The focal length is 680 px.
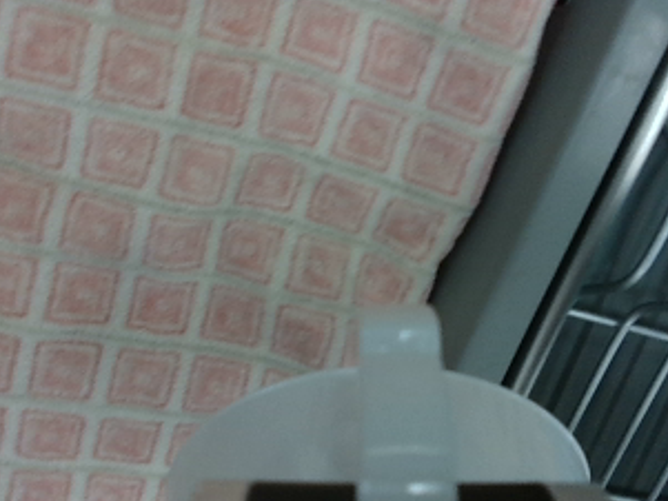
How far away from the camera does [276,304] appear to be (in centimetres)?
20.6

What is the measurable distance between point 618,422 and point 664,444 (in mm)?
32

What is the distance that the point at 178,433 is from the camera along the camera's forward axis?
21.6cm

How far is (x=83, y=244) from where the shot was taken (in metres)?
0.191

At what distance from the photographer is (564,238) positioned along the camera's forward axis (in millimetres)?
188

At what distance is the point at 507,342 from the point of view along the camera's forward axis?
0.196 meters

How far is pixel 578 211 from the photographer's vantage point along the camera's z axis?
185mm

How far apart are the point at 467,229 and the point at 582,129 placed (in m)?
0.045

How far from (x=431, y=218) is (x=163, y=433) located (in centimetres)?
10.7

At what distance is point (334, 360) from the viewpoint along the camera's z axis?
210 millimetres

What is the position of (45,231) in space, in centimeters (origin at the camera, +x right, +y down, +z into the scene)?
(-7.9, -0.5, 18.8)

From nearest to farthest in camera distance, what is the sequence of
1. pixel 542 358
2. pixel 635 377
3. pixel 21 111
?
1. pixel 21 111
2. pixel 542 358
3. pixel 635 377

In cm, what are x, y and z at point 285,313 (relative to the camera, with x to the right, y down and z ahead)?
(-1.5, 1.9, 20.7)

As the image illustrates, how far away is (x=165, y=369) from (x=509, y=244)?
0.108 m

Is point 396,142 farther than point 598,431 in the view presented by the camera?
No

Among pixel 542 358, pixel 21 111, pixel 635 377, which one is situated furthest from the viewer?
pixel 635 377

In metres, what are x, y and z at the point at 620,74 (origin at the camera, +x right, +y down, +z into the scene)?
(0.073, -0.045, 0.175)

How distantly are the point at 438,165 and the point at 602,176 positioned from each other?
1.74 inches

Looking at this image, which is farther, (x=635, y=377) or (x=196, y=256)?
(x=635, y=377)

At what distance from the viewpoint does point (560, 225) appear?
0.611 ft

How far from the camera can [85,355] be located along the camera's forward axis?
0.656 ft

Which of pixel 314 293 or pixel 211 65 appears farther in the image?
pixel 314 293

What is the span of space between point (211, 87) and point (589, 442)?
0.816 feet
